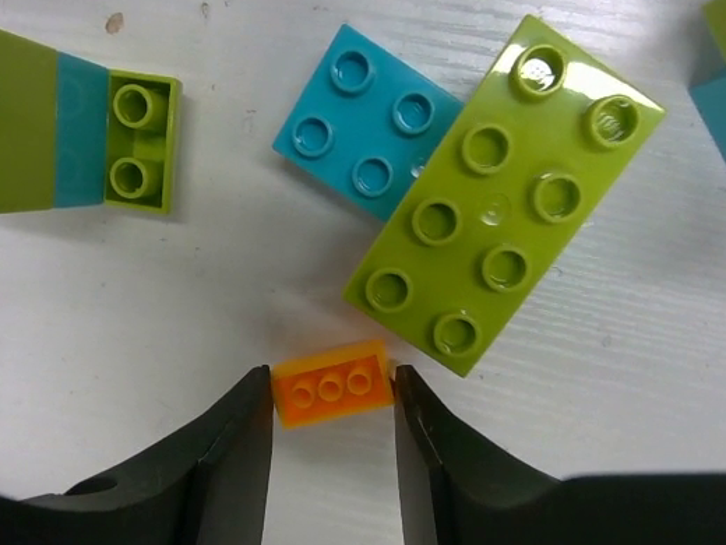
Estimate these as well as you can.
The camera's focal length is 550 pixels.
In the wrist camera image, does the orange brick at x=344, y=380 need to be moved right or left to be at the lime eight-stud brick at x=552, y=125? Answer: Right.
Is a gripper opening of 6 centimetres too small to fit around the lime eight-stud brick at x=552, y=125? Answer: No.
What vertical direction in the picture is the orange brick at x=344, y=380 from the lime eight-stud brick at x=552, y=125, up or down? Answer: Down.
